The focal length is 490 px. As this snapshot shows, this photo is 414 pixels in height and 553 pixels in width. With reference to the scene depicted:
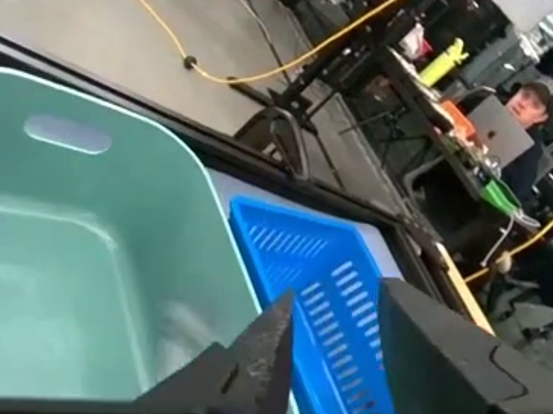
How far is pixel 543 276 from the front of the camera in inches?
118.84

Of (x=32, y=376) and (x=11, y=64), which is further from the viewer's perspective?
(x=11, y=64)

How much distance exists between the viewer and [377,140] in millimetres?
3746

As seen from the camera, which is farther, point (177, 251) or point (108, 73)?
point (108, 73)

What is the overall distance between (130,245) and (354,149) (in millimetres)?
3388

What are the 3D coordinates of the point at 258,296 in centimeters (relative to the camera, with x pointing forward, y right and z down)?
(20.6, -0.7, 3.7)

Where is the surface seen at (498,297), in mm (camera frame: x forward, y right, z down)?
(3129, 1428, 582)

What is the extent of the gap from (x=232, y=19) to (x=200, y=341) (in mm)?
3516

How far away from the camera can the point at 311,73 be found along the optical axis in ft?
9.123

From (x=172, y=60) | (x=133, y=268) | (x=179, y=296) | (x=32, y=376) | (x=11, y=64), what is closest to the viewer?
(x=32, y=376)

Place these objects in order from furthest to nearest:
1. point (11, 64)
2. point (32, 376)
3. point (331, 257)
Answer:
point (331, 257) > point (11, 64) > point (32, 376)

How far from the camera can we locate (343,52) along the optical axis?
8.933 ft

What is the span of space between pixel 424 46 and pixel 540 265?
1604 millimetres

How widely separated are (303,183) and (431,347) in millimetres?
316

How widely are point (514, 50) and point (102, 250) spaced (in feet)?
12.475

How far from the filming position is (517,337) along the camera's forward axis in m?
3.094

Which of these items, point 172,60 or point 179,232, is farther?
point 172,60

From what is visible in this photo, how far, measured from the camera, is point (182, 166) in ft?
0.724

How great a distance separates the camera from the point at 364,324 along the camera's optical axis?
288mm

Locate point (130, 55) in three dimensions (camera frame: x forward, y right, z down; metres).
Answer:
(2.171, -0.639, -0.664)

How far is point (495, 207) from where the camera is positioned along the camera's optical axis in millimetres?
1748

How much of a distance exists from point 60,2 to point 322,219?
2.144 m

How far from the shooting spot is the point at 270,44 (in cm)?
363.1
